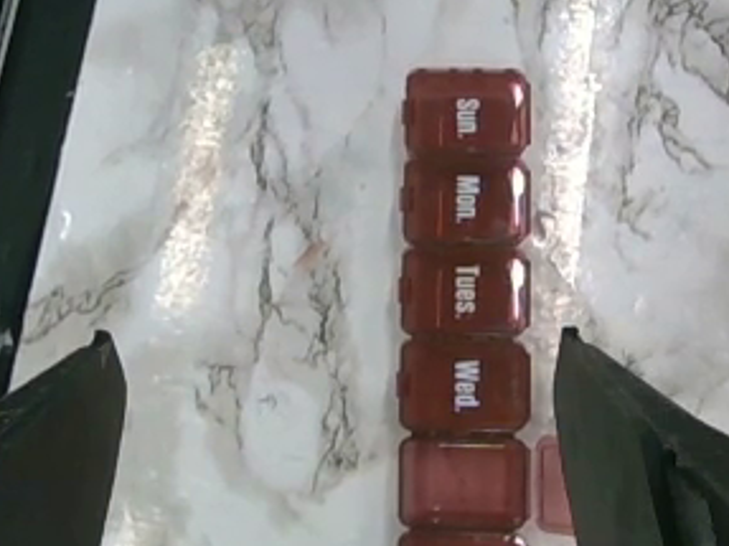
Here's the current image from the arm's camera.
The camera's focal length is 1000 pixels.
> Report the depth value at the spot at (544, 156). [centimeters]
It's about 33.3 cm away.
> camera to the spot at (466, 273) distance pls
[centimeters]
The camera is 30.6 cm from the spot at (466, 273).
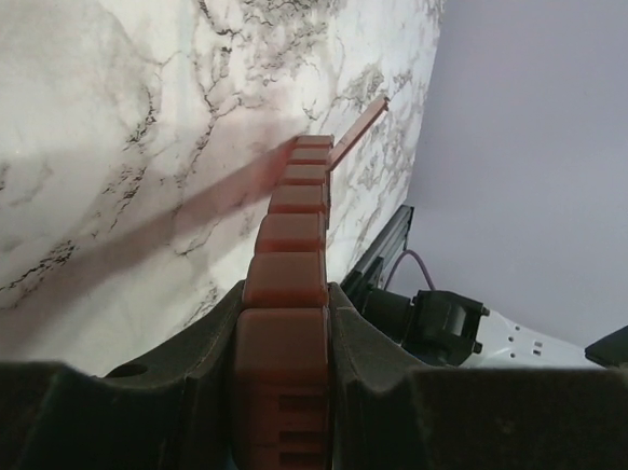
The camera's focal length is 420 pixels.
> Report the depth value at the spot at (431, 84). [centimeters]
It's about 69.5 cm away.
> camera to the spot at (250, 452) distance pls
[centimeters]
The camera is 9.6 cm from the spot at (250, 452).
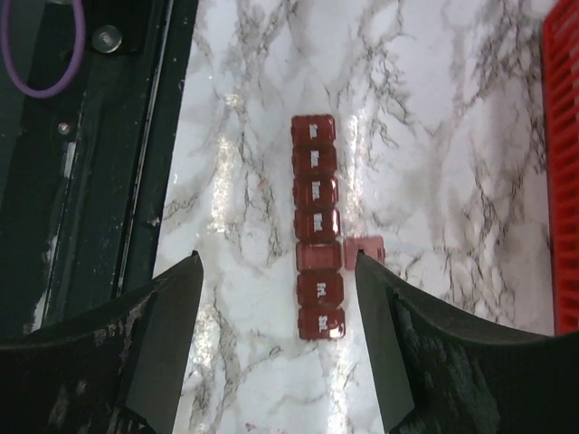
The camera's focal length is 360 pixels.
> Report the depth value at the spot at (457, 242). [centimeters]
It's about 32.7 cm away.
> camera to the spot at (277, 300) distance pls
[centimeters]
The camera is 32.6 cm from the spot at (277, 300).
